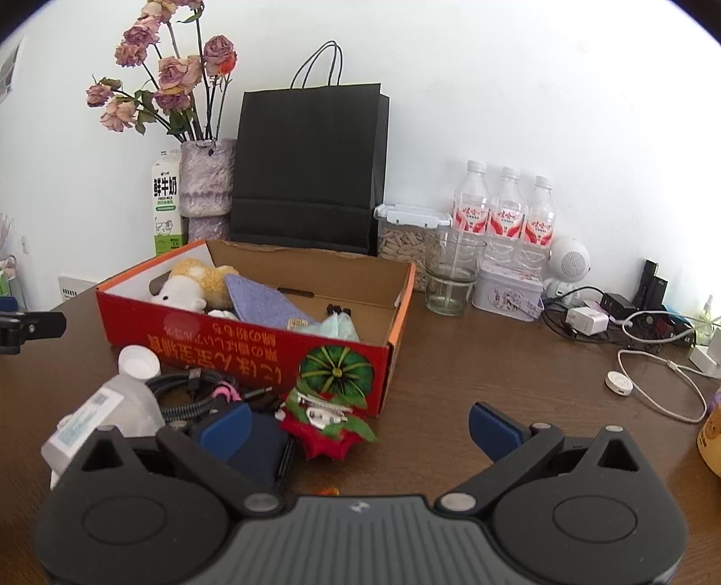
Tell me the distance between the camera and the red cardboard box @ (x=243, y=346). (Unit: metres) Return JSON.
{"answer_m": 0.261}
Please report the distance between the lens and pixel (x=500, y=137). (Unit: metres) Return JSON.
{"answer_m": 0.489}
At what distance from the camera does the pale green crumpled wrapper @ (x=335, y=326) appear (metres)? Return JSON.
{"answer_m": 0.282}
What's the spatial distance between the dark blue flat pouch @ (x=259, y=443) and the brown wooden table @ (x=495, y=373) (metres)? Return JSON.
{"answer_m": 0.257}
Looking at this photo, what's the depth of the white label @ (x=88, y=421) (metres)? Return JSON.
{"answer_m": 0.139}
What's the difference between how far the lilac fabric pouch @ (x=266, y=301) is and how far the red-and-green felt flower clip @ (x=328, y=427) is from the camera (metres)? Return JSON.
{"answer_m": 0.198}
